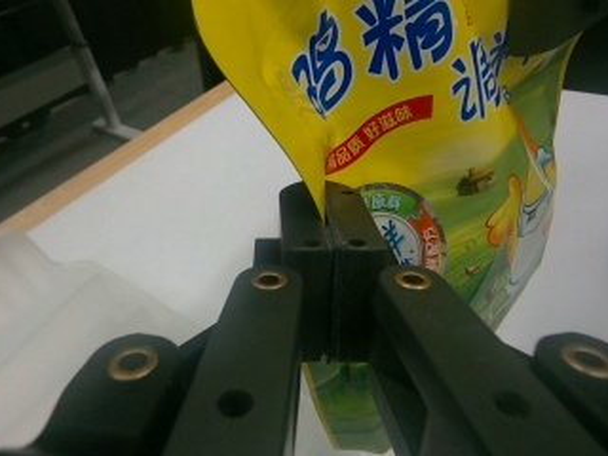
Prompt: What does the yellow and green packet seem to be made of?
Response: Flexible plastic film

Prompt: Is the spot at (135, 75) nearer the camera than the spot at (105, 120), or is it the reverse?
Response: the spot at (105, 120)

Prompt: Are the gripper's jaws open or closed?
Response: The gripper's jaws are closed on the edge of a yellow and green packet.

Prompt: For this image, determine the depth of the spot at (567, 320). Answer in centimeters.
Response: 27.0 cm

Prompt: Going by depth from the camera, is the pouch at pixel (418, 114) the nearer one relative to the spot at (31, 78)?
Response: yep

Prompt: Calculate the distance from the pouch at pixel (418, 114) to the spot at (204, 282). Answer in centimeters.
Response: 24.1 cm

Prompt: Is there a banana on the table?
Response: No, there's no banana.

